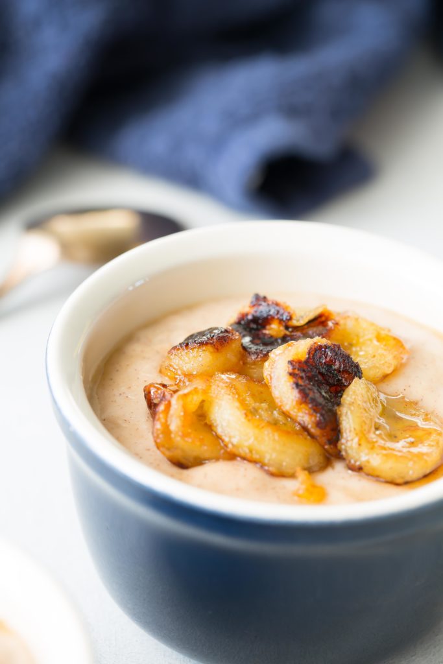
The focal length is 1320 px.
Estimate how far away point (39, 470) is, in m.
0.354
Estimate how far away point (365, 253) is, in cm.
33.5
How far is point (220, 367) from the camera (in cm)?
29.7
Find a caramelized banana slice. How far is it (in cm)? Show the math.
Position in the image: (259, 426)
Edge pixels: (212, 387), (318, 469)
Size in pixels = sqrt((318 - 212)^2 + (469 - 387)^2) = 134 px
True size ≈ 2.8 cm
Distance from the camera = focal length * true size / size in pixels = 1320 * 2.8 / 134 = 27.6 cm
